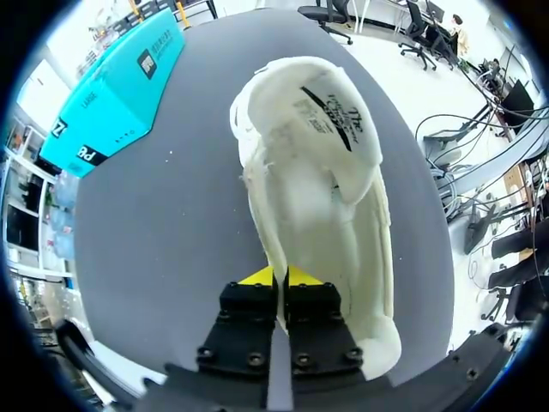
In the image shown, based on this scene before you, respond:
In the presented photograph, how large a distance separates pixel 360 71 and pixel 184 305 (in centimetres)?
45.3

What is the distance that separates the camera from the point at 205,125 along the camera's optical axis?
224 mm

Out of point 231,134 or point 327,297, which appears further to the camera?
point 231,134

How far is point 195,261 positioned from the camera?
0.177 m

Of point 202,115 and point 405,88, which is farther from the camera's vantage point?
point 405,88

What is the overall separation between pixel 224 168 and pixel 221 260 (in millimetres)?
104

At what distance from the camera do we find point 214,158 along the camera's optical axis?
208 millimetres

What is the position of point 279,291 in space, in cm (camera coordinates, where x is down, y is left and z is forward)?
(5.5, 0.0, 10.2)

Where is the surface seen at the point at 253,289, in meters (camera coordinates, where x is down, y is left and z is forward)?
(0.044, 0.013, 0.083)

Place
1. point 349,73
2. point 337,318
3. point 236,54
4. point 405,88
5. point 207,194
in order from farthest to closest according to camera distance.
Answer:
point 405,88 > point 236,54 > point 349,73 > point 207,194 > point 337,318

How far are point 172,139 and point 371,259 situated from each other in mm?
288

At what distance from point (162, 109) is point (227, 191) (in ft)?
0.738

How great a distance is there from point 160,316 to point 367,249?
0.821 ft

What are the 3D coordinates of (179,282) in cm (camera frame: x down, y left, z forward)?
(9.3, 11.4, 17.1)

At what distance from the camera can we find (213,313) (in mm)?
161

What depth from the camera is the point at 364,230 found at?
13.8 centimetres

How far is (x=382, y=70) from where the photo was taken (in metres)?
1.271

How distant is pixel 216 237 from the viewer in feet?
0.601

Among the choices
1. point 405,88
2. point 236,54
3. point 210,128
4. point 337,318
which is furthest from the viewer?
point 405,88

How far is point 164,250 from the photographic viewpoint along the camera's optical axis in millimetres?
182

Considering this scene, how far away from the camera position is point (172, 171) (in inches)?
8.20

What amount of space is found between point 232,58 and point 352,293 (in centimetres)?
42.5

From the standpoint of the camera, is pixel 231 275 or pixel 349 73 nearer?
pixel 231 275
